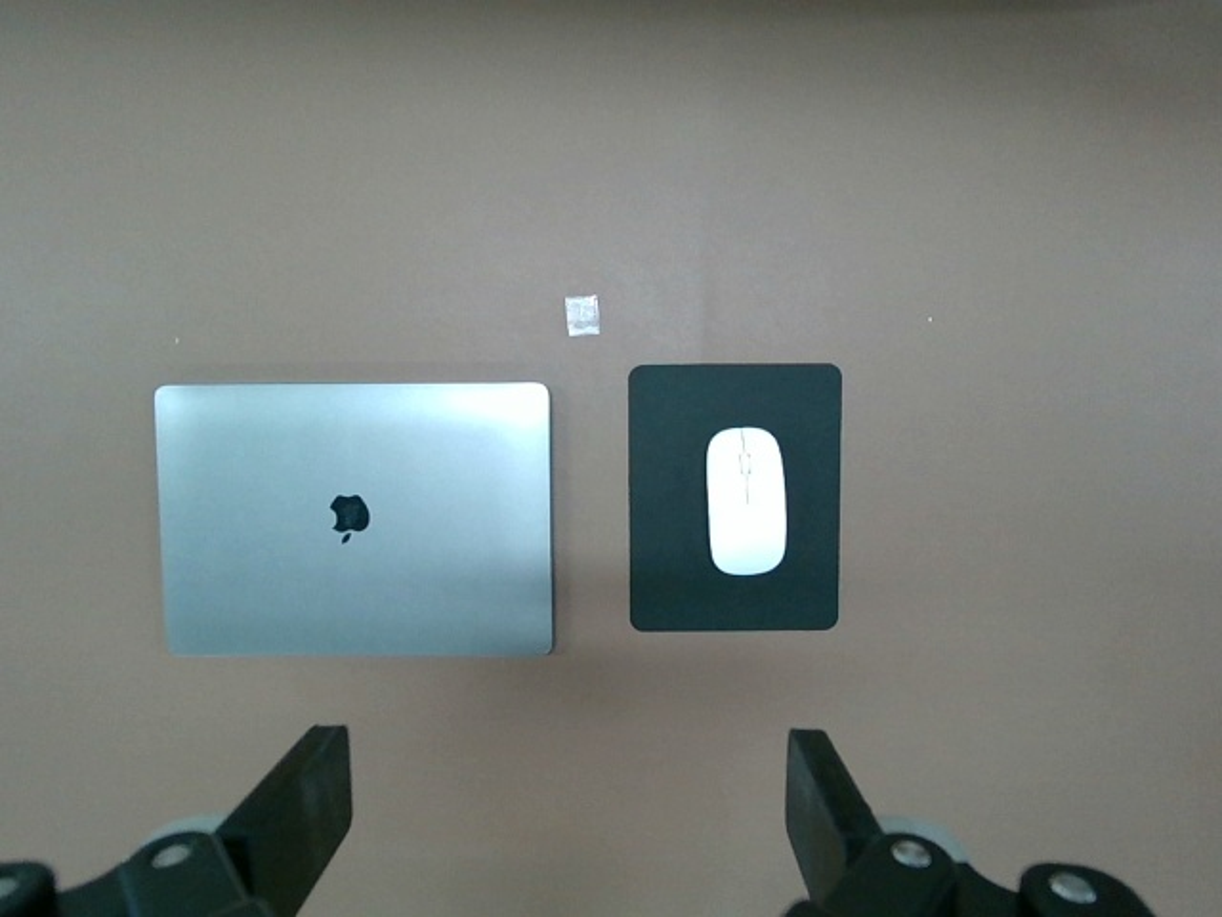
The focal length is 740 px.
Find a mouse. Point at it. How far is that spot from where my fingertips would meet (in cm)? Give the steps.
Where the fingertips would meet: at (570, 746), depth ≈ 16.4 cm
Mouse: at (747, 501), depth ≈ 57.0 cm
Forward = object depth - fingertip depth = 57.0 - 16.4 = 40.6 cm
Right of the fingertips ≈ 11.1 cm
Down from the fingertips ≈ -3.6 cm
Distance = sqrt(forward^2 + right^2 + down^2) = sqrt(40.6^2 + 11.1^2 + (-3.6)^2) = 42.2 cm
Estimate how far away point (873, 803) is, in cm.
58.9
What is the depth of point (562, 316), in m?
0.56
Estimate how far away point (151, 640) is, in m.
0.59
